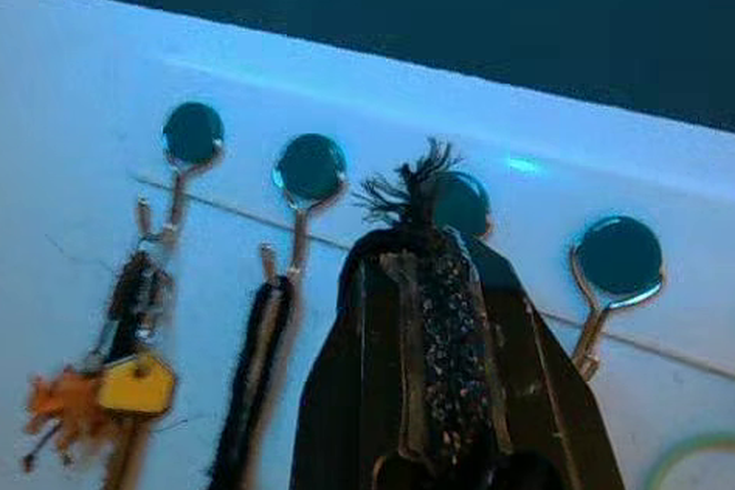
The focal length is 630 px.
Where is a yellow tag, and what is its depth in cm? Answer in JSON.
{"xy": [132, 385], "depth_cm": 17.0}
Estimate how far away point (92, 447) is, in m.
0.177
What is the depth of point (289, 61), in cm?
18.1
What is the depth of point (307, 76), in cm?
17.7
